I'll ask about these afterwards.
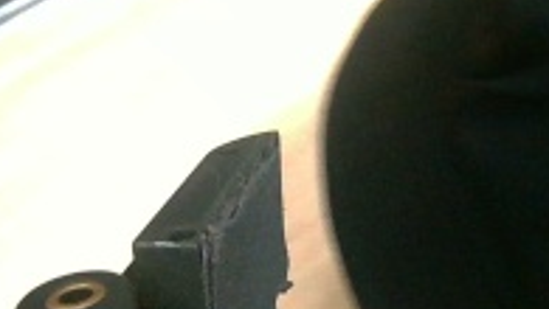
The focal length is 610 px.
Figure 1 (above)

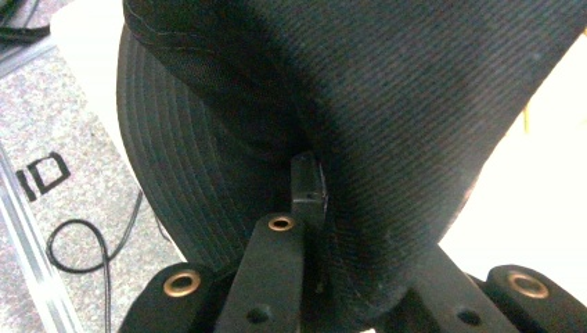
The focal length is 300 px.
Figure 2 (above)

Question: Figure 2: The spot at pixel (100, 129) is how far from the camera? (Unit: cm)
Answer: 100.1 cm.

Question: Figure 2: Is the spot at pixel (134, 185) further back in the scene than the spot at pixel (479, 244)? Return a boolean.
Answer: True

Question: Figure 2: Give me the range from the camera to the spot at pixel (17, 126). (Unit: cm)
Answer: 101.3 cm.

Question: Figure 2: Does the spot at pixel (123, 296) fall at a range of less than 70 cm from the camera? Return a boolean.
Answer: False

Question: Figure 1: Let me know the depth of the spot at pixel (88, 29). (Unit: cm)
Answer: 40.5 cm.

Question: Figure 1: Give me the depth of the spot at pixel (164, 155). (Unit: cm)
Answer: 35.7 cm.

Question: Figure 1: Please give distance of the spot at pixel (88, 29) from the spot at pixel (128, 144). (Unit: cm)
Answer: 8.8 cm.

